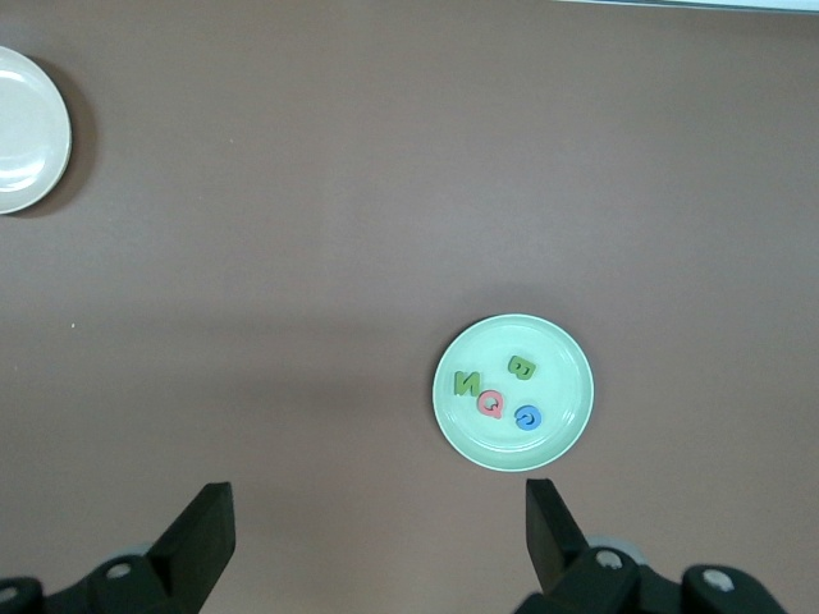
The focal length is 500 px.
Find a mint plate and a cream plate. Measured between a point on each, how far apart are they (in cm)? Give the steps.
Mint plate: at (562, 441), depth ≈ 61.9 cm
Cream plate: at (26, 129), depth ≈ 59.6 cm
Offset in the image plane ≈ 76.2 cm
Depth offset = 61.9 − 59.6 = 2.3 cm
Total distance = √(offset in the image plane² + depth offset²) = √(76.2² + 2.3²) = 76.2 cm
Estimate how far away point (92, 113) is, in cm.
60.6
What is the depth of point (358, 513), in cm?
64.7
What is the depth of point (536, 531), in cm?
13.2
